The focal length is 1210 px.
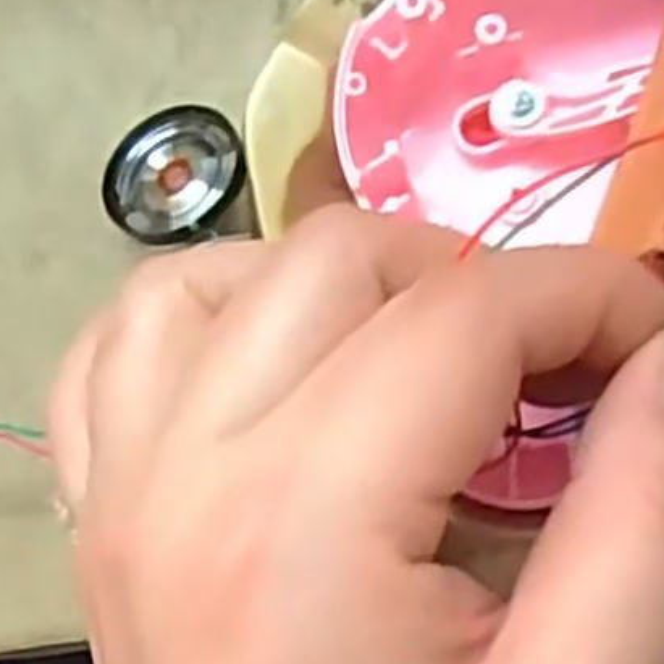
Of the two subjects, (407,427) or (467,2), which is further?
(467,2)

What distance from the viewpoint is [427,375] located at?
136 millimetres

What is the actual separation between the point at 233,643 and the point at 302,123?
3.45 inches

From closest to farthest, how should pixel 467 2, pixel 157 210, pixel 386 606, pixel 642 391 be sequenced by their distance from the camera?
pixel 386 606 → pixel 642 391 → pixel 467 2 → pixel 157 210

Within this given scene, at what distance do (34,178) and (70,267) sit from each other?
19mm

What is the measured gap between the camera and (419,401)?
0.13m

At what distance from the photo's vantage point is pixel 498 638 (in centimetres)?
13.9

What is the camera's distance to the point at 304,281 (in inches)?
5.96

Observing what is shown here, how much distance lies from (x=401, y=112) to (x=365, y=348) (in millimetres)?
72

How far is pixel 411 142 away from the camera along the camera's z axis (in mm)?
201

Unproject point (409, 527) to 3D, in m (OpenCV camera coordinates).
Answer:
(0.008, 0.021, 0.131)

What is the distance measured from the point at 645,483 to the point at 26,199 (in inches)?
5.59

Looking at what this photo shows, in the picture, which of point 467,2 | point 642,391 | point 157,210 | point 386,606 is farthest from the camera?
point 157,210

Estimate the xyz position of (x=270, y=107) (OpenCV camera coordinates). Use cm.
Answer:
(-0.9, -3.4, 18.6)

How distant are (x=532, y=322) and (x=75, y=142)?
4.86 inches

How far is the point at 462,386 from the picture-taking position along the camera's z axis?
0.14 metres

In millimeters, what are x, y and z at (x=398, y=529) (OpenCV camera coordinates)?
(7, 21, 130)

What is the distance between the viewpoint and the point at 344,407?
13.6 centimetres

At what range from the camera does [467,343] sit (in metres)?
0.14

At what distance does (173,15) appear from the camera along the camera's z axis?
9.42 inches

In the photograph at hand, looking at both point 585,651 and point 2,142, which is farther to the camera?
point 2,142

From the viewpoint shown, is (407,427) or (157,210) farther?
(157,210)

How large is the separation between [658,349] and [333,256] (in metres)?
0.04
